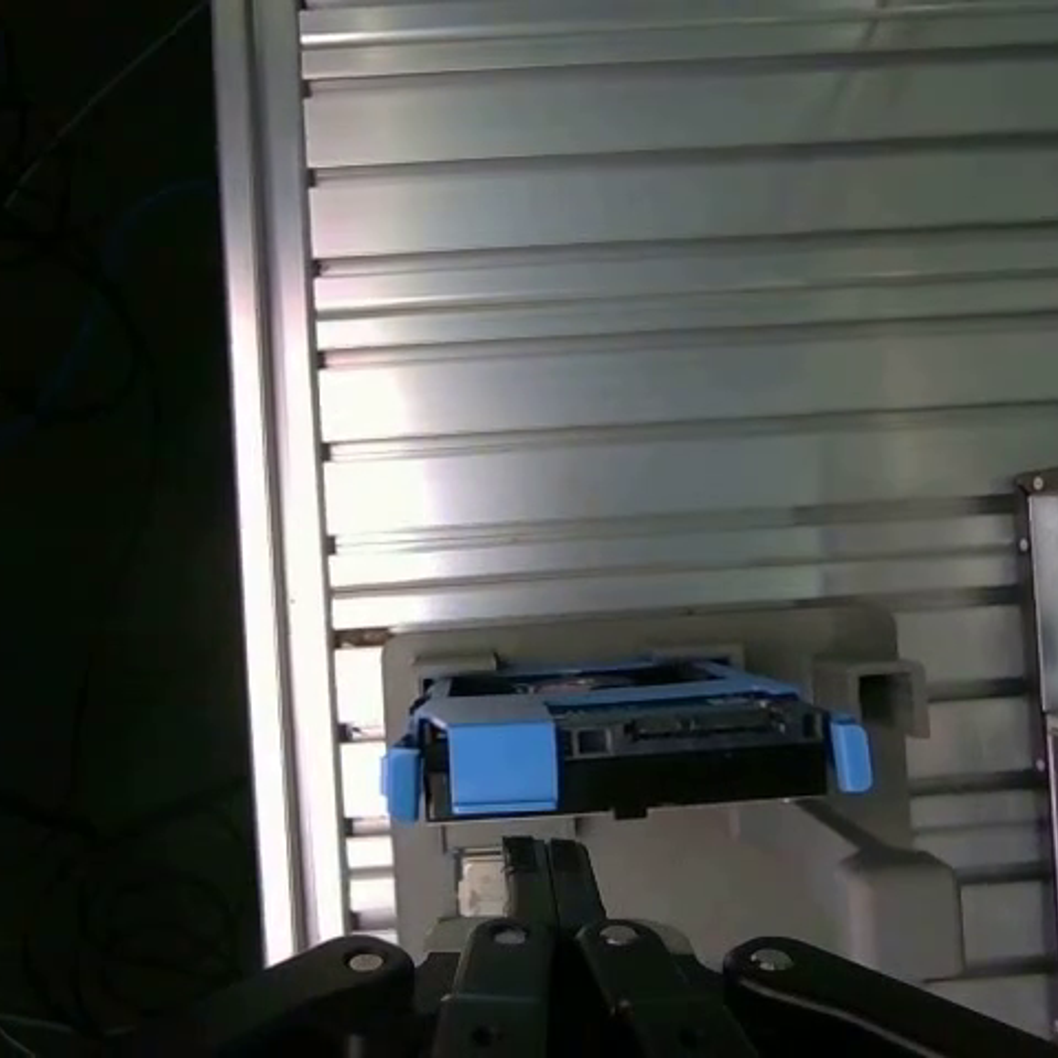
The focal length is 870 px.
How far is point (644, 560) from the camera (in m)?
0.374
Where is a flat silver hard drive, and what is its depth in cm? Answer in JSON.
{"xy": [638, 743], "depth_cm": 21.7}
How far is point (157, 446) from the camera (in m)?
1.193
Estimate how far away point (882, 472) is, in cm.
37.7
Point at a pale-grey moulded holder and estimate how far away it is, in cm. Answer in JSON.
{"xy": [880, 882], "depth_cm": 22.6}
